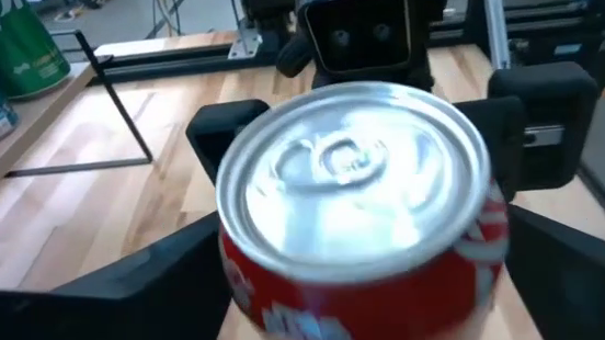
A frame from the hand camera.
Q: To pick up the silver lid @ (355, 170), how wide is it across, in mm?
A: 55 mm
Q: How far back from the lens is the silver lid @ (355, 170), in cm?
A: 7.3 cm
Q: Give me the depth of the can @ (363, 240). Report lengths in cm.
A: 6.4 cm
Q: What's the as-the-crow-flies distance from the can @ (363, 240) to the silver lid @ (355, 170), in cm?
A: 1.5 cm
